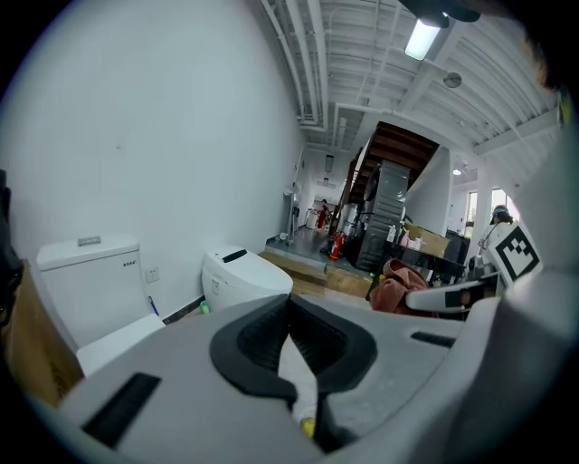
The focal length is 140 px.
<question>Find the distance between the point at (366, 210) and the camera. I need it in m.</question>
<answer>2.10 m</answer>
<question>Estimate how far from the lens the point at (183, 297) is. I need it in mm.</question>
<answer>759 mm</answer>
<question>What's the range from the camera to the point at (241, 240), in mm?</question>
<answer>1392 mm</answer>
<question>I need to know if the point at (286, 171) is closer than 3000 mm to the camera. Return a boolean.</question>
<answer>true</answer>
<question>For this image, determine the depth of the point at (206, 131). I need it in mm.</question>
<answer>644 mm</answer>
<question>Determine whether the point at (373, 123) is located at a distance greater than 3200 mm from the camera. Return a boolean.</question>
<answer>false</answer>
